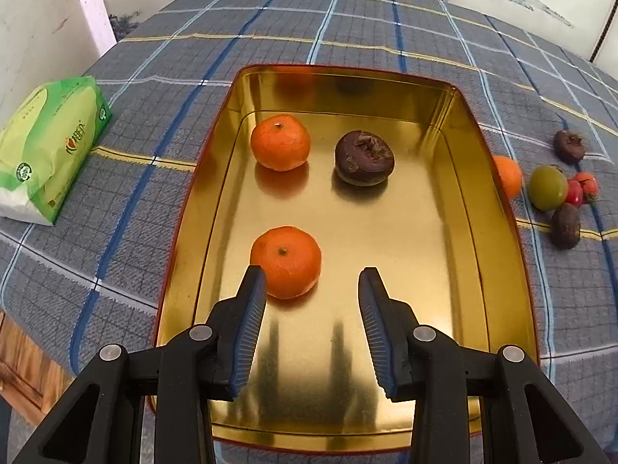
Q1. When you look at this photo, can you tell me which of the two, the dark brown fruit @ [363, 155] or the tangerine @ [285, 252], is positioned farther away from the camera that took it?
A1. The dark brown fruit

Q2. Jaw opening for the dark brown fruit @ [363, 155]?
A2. 4.2 cm

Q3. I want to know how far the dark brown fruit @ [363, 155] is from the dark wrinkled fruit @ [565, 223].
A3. 17.1 cm

